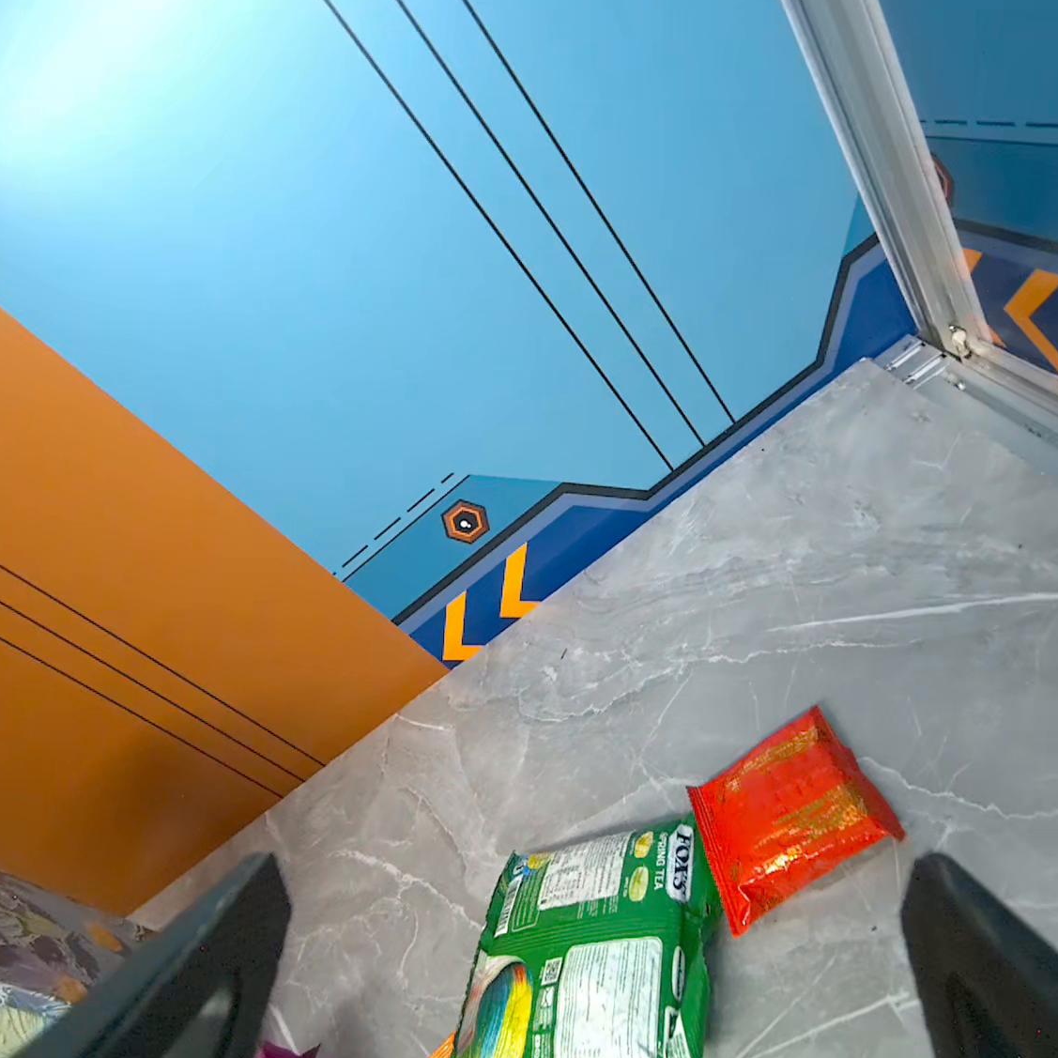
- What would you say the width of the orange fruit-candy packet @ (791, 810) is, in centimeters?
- It's about 9.6 centimeters across.
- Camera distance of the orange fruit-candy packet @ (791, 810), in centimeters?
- Estimated at 33.7 centimeters.
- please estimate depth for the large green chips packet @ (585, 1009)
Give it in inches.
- About 12.7 inches.
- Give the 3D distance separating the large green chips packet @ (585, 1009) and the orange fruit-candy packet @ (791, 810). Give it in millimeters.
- approx 143 millimeters
